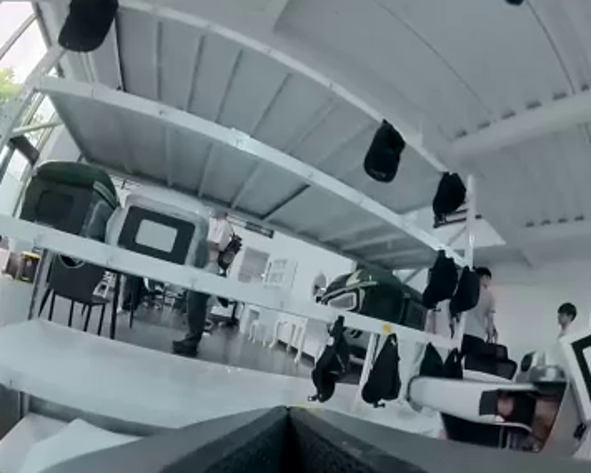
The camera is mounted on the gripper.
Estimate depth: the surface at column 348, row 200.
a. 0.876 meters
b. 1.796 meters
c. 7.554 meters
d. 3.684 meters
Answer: a.
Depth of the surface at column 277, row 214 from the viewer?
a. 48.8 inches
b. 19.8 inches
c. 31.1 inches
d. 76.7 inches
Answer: a.
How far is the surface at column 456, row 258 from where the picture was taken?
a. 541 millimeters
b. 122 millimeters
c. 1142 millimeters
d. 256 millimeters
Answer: c.
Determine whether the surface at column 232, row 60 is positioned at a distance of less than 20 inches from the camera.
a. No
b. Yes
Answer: a.
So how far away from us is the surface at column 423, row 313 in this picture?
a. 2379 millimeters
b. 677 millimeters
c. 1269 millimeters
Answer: c.
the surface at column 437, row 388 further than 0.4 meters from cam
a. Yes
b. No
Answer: b.
